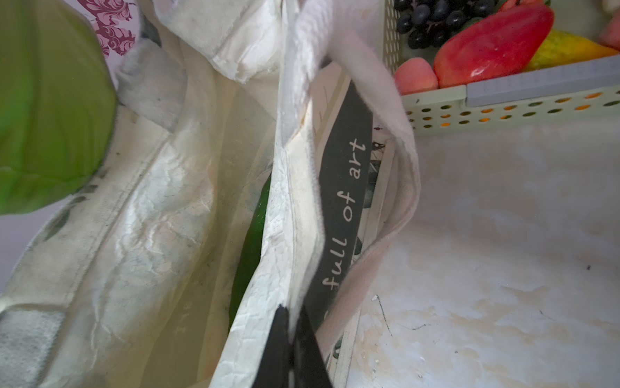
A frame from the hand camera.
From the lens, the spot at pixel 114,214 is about 11.7 centimeters away.
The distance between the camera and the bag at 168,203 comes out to 13.7 centimeters.
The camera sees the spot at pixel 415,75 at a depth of 21.1 centimeters.
